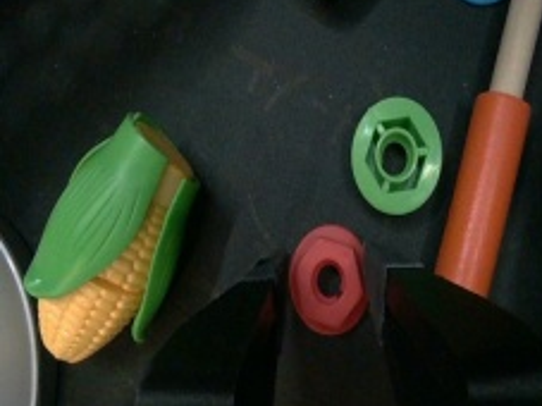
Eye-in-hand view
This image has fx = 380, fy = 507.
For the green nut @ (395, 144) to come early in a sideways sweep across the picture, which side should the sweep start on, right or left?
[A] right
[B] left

[A] right

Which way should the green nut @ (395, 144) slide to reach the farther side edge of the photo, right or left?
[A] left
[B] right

[A] left

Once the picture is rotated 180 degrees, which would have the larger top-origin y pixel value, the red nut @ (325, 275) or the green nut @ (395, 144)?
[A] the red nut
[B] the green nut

[B] the green nut

